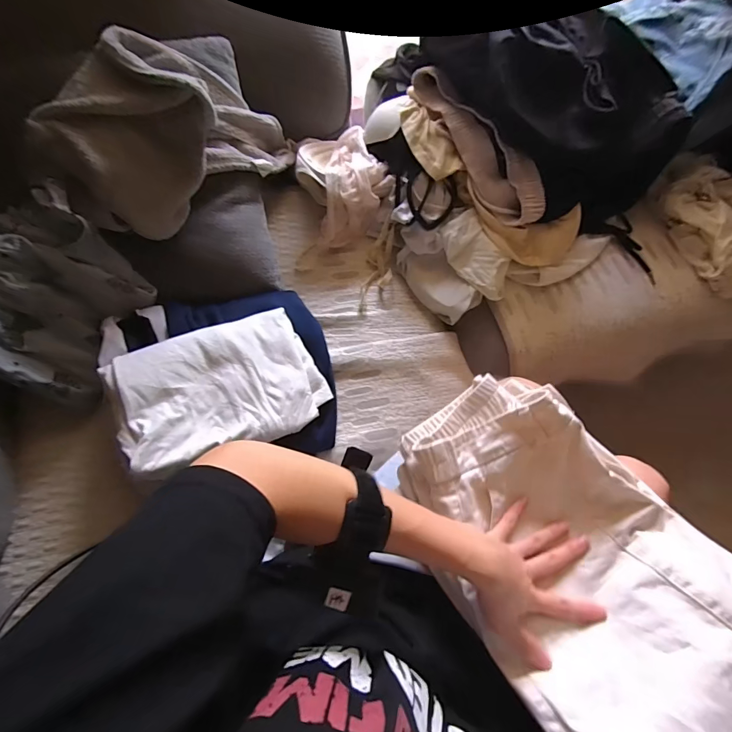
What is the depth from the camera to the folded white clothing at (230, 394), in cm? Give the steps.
Opposite edges: (119, 445), (323, 375)
Actual size parallel to the image plane ≈ 26.1 cm
Size in the image = √((323 − 119)² + (445 − 375)²) = 216 px
Focal length ≈ 400 px
Depth = focal length × actual size ÷ size in the image = 400 × 26.1 ÷ 216 = 48.3 cm
